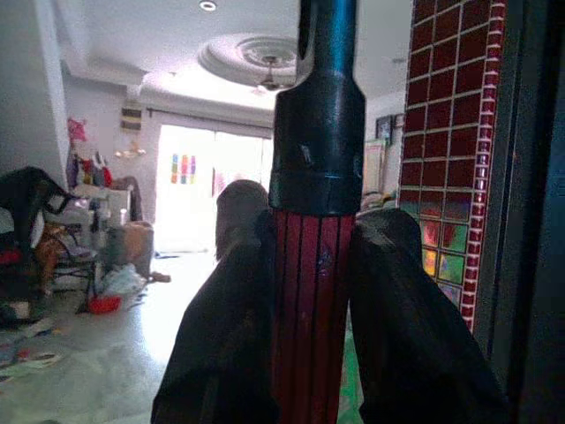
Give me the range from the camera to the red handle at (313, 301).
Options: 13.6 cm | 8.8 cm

8.8 cm

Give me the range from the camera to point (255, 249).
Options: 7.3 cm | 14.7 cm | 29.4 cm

7.3 cm

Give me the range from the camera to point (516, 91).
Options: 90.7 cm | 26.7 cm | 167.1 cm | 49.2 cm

49.2 cm

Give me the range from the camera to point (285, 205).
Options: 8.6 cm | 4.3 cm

8.6 cm

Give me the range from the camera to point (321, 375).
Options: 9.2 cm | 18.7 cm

9.2 cm

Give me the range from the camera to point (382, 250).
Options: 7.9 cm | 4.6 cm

7.9 cm

